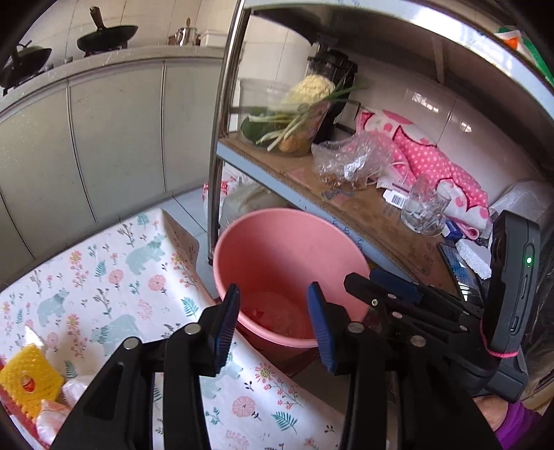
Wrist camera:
Camera distance of the spot at pixel (255, 377), in metres? Tell me briefly.

0.170m.

what depth is the floral cloth at pixel (114, 277) at
Report lengths in metres. Tell me briefly.

About 0.208m from the camera.

Which one's nearer, the spot at pixel (366, 252) or the pink bucket at pixel (291, 253)? Answer in a sentence.

It looks like the spot at pixel (366, 252) is nearer.

Tell me how far into the scene the metal shelf at pixel (364, 208) sits, measured from the camera. Report lengths in metres. Answer in a sentence.

It's 0.361m away.

The spot at pixel (314, 381) is how far from the camera, in metres? Tell me briefly.

Close to 0.431m.

is the spot at pixel (376, 97) further away than 0.91m from cam
(Y/N)

N

Report the depth value at the spot at pixel (286, 198). Report lengths in metres. Answer in a sentence.

The spot at pixel (286, 198) sits about 0.420m away.

